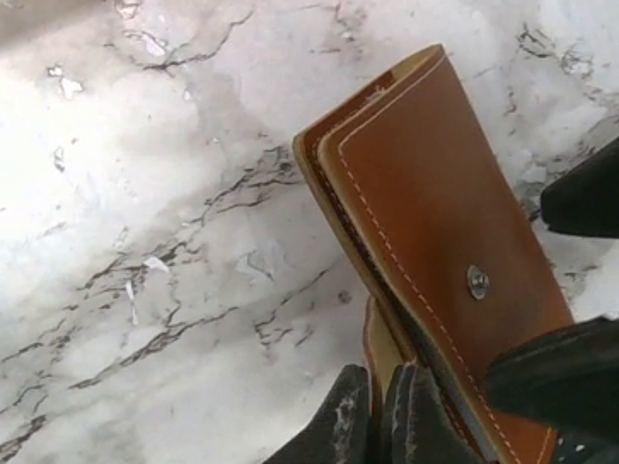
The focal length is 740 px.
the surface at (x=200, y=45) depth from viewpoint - 20.6 cm.
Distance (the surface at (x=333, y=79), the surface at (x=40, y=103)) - 7.6 cm.
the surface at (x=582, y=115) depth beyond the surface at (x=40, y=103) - 3.8 cm.
